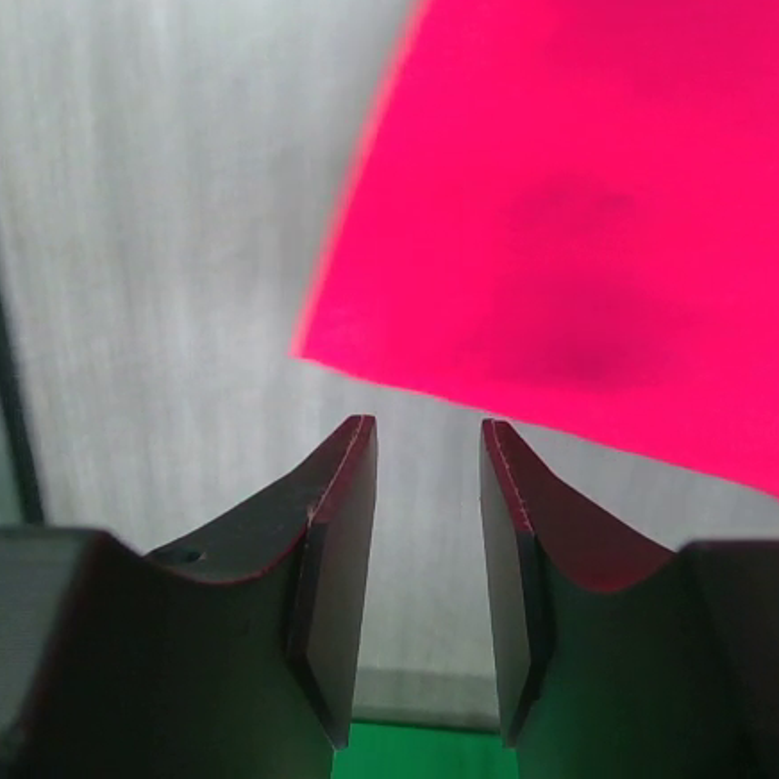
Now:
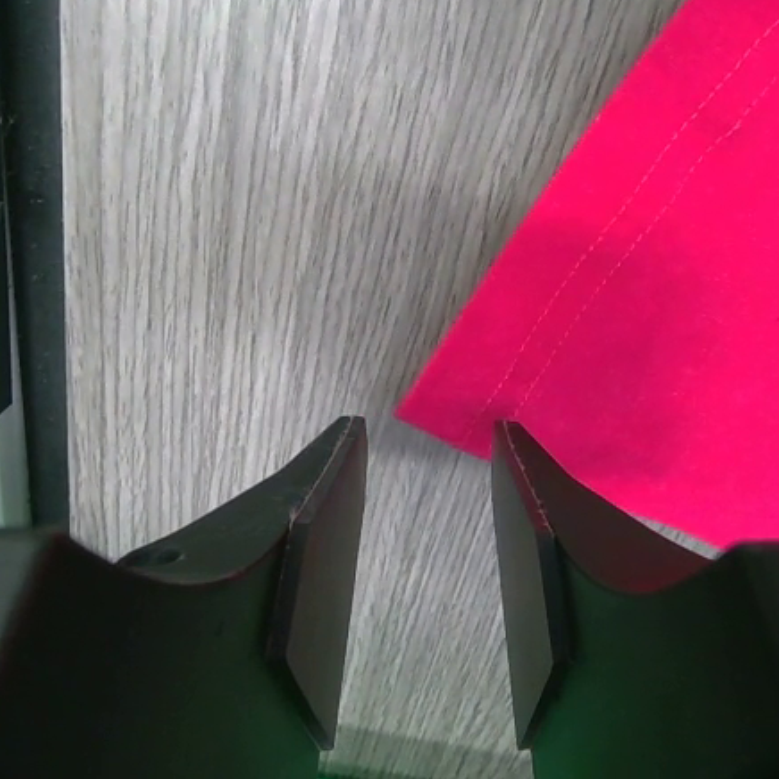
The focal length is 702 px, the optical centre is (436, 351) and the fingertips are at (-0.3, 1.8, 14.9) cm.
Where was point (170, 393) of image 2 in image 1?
[109, 364]
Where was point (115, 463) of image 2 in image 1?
[75, 434]
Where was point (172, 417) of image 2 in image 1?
[114, 385]
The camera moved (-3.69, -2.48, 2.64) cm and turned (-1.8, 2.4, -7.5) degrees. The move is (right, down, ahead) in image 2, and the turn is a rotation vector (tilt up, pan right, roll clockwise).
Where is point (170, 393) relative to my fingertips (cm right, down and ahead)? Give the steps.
Same point in image 1: (109, 364)
Lens distortion: small
Without the rotation = (109, 364) rotated by (1.8, -2.4, 7.5) degrees = (75, 296)
Disparity in y = 296 - 393 = -97 px
Pixels from centre = 296 - 351 = -55 px
Depth = (focal length * move down - pixels from centre * move ahead) / disparity = (702 * (-2.48) - (-55) * 2.64) / (-97) = (-1740.96 - (-145.2)) / (-97) = -1595.76 / (-97) = 16.5 cm
Right of the camera = (x - centre x) * depth / focal length = (170 - 436) * 16.5 / 702 = -6.3 cm
Down from the camera = (y - centre y) * depth / focal length = (393 - 351) * 16.5 / 702 = 1.0 cm
Offset = (right, down, depth) - fingertips = (-6.3, 1.0, 16.5) - (-0.3, 1.8, 14.9) = (-6.0, -0.8, 1.6) cm
Would the fingertips close on that exact spot? no
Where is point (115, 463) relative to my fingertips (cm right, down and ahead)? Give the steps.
Same point in image 1: (75, 434)
Lens distortion: small
Without the rotation = (75, 434) rotated by (1.8, -2.4, 7.5) degrees = (31, 363)
Disparity in y = 363 - 463 = -100 px
Pixels from centre = 363 - 351 = 12 px
Depth = (focal length * move down - pixels from centre * move ahead) / disparity = (702 * (-2.48) - 12 * 2.64) / (-100) = (-1740.96 - 31.68) / (-100) = -1772.64 / (-100) = 17.7 cm
Right of the camera = (x - centre x) * depth / focal length = (115 - 436) * 17.7 / 702 = -8.1 cm
Down from the camera = (y - centre y) * depth / focal length = (463 - 351) * 17.7 / 702 = 2.8 cm
Offset = (right, down, depth) - fingertips = (-8.1, 2.8, 17.7) - (-0.3, 1.8, 14.9) = (-7.8, 1.0, 2.8) cm
Would the fingertips close on that exact spot? no
